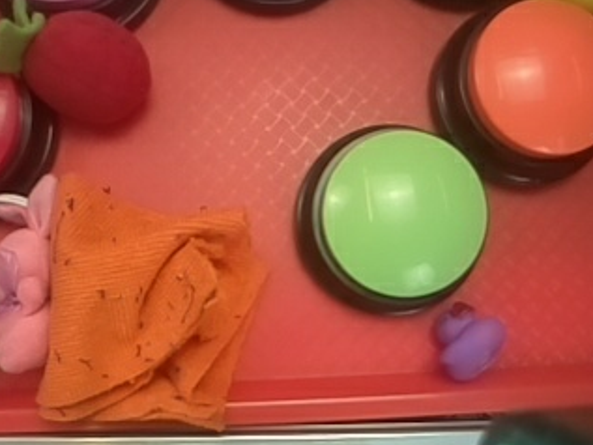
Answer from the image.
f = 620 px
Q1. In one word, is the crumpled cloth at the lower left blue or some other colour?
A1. Orange

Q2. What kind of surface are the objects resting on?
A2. A red textured plastic tray

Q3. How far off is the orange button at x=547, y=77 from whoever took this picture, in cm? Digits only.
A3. 28.9

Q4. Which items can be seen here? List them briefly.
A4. Round buttons, crumpled cloth, plush strawberry-like toy, pink toy, small purple toy

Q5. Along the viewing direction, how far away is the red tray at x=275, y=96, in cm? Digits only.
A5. 30.4

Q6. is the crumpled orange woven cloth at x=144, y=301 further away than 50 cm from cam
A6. No

